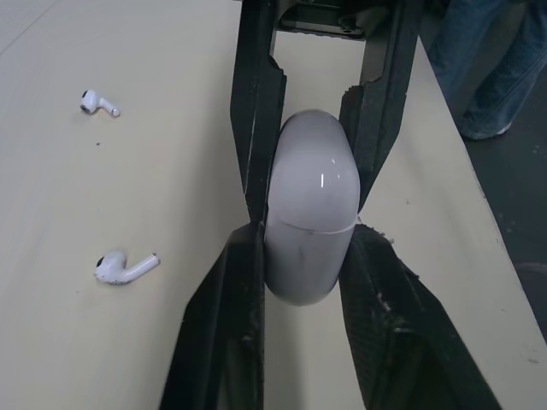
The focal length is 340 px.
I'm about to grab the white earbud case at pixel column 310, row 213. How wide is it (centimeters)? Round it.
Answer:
Roughly 2 centimeters
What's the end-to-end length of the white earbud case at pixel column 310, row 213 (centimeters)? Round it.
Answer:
Roughly 5 centimeters
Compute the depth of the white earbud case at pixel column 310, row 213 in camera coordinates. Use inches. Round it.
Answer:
Roughly 3 inches
